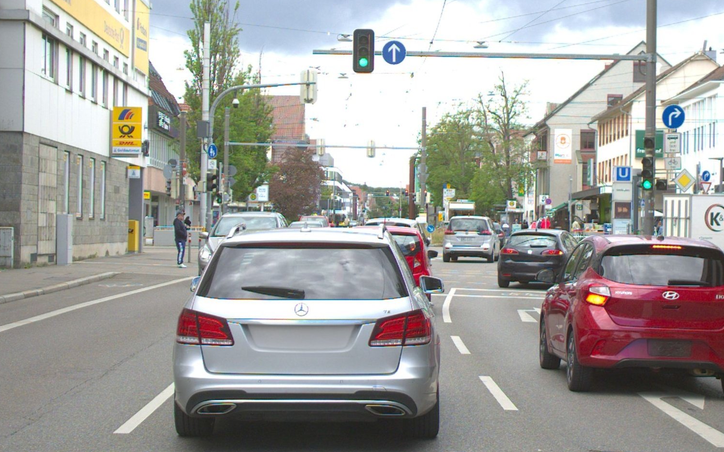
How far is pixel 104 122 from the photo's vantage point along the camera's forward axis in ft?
173

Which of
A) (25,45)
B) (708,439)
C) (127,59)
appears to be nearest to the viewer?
(708,439)

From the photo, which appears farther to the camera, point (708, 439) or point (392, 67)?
point (392, 67)

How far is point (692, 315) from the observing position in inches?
573

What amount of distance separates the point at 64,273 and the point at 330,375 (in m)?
30.3

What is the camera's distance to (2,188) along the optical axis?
139 feet

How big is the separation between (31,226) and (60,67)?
550 cm

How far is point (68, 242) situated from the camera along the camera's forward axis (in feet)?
154

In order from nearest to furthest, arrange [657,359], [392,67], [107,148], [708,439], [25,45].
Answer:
[708,439], [657,359], [392,67], [25,45], [107,148]

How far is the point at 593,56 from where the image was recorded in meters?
39.7

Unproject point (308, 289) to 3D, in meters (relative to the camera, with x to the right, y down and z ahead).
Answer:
(-0.33, 0.39, 10.28)

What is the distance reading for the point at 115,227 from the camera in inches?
2176

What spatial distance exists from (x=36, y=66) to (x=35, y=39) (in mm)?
679

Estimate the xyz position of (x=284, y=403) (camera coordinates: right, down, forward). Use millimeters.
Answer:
(-480, 1086, 10154)

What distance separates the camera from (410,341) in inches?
413

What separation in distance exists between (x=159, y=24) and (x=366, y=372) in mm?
55558

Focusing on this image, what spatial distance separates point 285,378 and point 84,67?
40.5 m

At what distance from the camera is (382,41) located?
3940 centimetres

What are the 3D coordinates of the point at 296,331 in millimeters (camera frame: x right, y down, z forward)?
(-406, 651, 10245)

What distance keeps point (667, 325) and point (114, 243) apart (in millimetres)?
42459

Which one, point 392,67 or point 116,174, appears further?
point 116,174

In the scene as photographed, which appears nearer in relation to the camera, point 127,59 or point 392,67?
point 392,67

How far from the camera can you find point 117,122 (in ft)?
181
